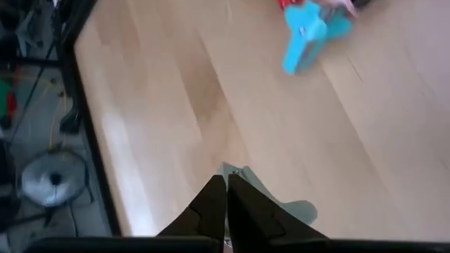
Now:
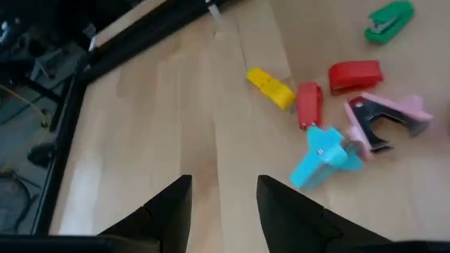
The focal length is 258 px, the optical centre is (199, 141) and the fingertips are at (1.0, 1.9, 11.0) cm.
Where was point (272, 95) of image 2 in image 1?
out of view
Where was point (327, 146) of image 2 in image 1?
[308, 22]
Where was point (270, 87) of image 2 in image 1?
out of view
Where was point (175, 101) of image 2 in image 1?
[157, 30]
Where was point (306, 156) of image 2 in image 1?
[291, 39]
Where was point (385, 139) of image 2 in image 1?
out of view
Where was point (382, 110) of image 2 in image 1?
out of view
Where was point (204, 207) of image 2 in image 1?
[218, 120]
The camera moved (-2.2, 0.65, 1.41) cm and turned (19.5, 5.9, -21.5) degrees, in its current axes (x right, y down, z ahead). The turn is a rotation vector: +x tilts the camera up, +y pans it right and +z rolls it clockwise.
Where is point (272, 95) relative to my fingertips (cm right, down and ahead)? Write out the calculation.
In image 1: out of view, so can't triangulate
Estimated depth ≈ 25.0 cm
Right of the camera = (x − centre x) × depth ÷ focal length = (272 − 199) × 25.0 ÷ 258 = 7.1 cm
Down from the camera = (y − centre y) × depth ÷ focal length = (95 − 141) × 25.0 ÷ 258 = -4.5 cm
Offset = (right, down, depth) − fingertips = (7.1, -4.5, 25.0) − (1.0, 1.9, 11.0) = (6.1, -6.4, 14.0) cm
Would closing now pinch that exact spot? no
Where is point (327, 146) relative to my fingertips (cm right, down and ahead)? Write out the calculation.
In image 1: (308, 22)
Lens distortion: small
Without the rotation = (308, 22) rotated by (-19.5, -5.9, 21.5) degrees = (289, 155)
Parallax in x = 289 − 327 = -38 px
Pixels from centre = 289 − 199 = 90 px
Depth = (focal length × move right − pixels from centre × move ahead) ÷ parallax = (258 × (-2.2) − 90 × 1.41) ÷ (-38) = (-567.6 − 126.9) ÷ (-38) = -694.5 ÷ (-38) = 18.3 cm
Right of the camera = (x − centre x) × depth ÷ focal length = (327 − 199) × 18.3 ÷ 258 = 9.1 cm
Down from the camera = (y − centre y) × depth ÷ focal length = (146 − 141) × 18.3 ÷ 258 = 0.4 cm
Offset = (right, down, depth) − fingertips = (9.1, 0.4, 18.3) − (1.0, 1.9, 11.0) = (8.1, -1.5, 7.3) cm
Would closing now pinch that exact spot? no
